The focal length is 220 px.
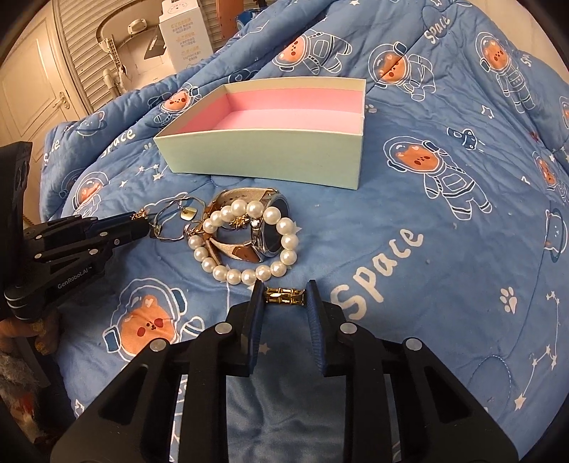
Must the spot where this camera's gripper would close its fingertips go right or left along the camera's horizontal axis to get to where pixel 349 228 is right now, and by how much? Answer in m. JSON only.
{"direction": "right", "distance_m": 0.042}

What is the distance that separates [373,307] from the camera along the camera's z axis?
10.7cm

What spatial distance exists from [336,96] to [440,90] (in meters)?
0.17

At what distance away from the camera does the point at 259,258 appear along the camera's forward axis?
0.439ft

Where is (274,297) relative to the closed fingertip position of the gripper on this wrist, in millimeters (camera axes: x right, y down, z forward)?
(-6, 0, -13)

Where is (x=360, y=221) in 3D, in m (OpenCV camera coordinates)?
(0.052, -0.006, 0.142)

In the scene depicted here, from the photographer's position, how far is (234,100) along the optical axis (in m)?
0.28

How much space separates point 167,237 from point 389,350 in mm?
170

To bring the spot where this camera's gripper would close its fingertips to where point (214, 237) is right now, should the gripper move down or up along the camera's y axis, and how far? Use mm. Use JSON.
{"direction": "up", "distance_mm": 31}

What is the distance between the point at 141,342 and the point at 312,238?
0.13 metres

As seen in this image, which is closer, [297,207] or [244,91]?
[297,207]

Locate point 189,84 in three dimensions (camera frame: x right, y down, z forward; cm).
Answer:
(-15.1, -23.2, 26.9)

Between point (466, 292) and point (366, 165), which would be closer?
point (466, 292)

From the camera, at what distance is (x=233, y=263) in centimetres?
13.9

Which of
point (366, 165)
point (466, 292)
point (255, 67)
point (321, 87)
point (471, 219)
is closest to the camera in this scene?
point (466, 292)

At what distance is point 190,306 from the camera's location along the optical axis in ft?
0.39

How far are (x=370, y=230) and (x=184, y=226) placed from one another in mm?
142

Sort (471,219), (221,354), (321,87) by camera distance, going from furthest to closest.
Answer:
(321,87)
(471,219)
(221,354)

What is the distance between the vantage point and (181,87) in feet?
0.92

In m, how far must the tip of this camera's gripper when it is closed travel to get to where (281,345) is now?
0.04

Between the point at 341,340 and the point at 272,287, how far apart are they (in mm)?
62

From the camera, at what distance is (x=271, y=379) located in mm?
91

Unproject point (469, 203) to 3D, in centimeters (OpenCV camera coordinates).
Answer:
(15.3, -2.1, 13.1)

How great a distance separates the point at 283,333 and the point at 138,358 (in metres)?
0.07

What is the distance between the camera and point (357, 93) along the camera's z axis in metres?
0.22

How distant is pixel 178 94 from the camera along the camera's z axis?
274 mm

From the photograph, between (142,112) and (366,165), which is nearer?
(366,165)
